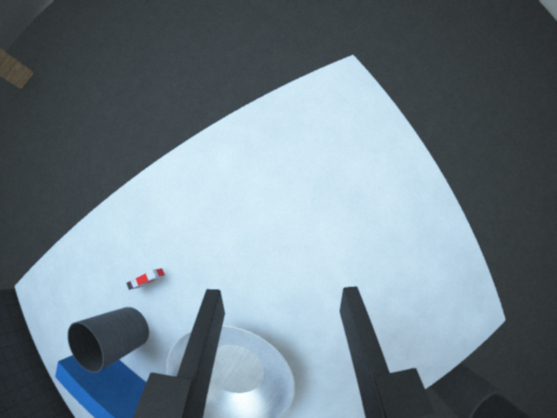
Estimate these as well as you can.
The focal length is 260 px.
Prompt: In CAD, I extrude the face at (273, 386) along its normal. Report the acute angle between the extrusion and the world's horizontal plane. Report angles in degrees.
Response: Approximately 51°

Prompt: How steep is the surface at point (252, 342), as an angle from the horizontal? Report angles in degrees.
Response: Approximately 42°

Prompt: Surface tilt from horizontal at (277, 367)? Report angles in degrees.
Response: Approximately 43°

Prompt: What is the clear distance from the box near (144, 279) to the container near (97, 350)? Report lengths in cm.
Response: Approximately 3.5 cm

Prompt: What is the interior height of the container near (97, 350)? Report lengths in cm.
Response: Approximately 10.8 cm

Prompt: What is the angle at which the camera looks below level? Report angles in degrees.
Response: Approximately 81°

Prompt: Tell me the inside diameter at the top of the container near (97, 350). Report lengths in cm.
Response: Approximately 6.4 cm

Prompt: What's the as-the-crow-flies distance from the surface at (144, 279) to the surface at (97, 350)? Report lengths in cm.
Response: Approximately 13.3 cm

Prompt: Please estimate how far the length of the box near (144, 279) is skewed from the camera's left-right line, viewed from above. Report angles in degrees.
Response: Approximately 26°

